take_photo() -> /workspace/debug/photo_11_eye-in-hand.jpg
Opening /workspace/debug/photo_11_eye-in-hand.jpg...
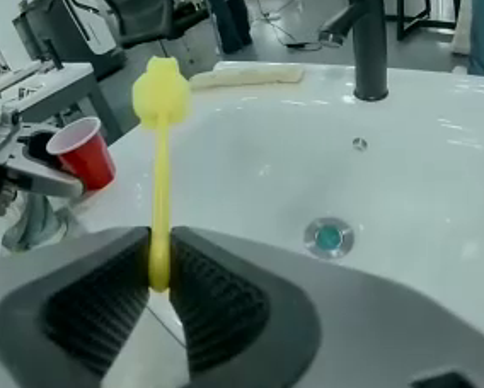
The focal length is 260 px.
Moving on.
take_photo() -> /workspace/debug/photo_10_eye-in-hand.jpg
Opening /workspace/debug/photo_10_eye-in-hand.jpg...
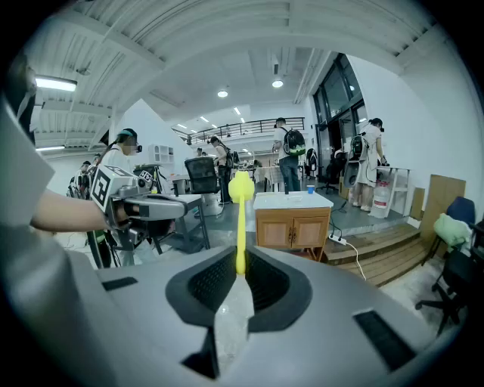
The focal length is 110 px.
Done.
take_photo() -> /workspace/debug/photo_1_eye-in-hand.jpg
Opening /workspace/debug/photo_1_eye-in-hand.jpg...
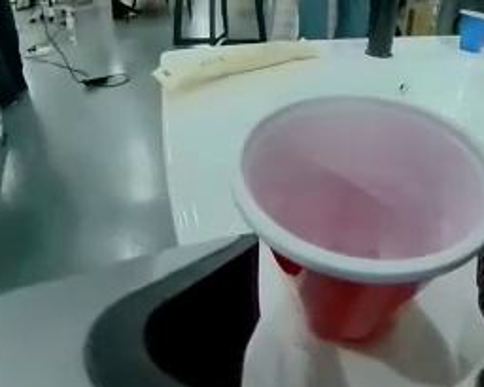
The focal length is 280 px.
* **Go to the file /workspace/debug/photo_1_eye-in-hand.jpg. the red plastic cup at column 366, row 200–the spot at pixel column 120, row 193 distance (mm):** 1040
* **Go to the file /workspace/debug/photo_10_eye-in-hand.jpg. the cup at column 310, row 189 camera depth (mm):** 1026
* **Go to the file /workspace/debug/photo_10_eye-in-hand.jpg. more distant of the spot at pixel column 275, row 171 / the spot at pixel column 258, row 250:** spot at pixel column 275, row 171
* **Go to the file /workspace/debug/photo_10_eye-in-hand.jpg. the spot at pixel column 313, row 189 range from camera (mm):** 1026
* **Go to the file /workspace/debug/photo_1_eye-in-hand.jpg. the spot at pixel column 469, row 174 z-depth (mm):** 65
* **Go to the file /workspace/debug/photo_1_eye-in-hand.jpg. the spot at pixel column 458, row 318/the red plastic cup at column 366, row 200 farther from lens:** spot at pixel column 458, row 318
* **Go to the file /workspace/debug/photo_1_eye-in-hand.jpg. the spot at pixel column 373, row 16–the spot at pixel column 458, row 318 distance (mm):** 392
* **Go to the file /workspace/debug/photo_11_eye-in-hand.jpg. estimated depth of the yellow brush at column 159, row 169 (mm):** 128
